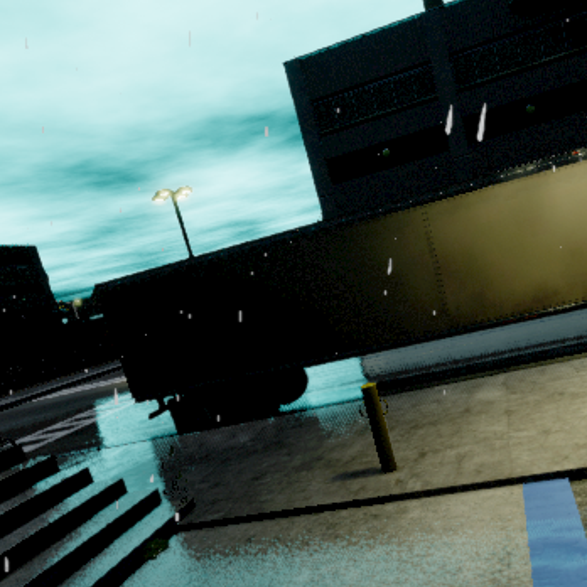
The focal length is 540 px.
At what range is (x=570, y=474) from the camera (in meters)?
5.27

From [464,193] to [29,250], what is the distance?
68.3 metres

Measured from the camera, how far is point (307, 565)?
5.17 metres

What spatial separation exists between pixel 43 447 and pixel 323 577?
15715 millimetres

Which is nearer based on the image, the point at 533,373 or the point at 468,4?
the point at 533,373

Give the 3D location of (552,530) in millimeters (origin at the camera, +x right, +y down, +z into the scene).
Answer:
(2367, 2169, 4397)

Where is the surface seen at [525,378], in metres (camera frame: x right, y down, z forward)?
(4.29, 1.57, 9.32)

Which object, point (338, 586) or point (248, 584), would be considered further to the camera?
point (248, 584)

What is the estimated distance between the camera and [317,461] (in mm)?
8056

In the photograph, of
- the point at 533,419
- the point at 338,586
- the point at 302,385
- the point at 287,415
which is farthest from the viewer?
the point at 302,385

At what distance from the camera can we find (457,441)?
23.4ft

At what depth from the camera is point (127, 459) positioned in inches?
468

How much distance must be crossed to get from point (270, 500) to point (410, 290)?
5338mm

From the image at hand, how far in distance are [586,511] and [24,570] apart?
5.98 meters

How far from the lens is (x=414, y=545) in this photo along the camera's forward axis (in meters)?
4.91

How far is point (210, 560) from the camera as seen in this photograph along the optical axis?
5986 mm

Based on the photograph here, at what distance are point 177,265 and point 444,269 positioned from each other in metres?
5.80

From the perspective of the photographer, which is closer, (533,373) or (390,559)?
(390,559)

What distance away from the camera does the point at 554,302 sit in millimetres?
9719

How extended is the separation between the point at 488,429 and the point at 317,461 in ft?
8.62

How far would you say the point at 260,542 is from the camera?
606 centimetres

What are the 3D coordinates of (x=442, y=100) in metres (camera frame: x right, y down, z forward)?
(8.26, -10.28, 29.97)

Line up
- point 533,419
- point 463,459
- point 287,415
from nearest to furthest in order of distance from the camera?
point 463,459 < point 533,419 < point 287,415
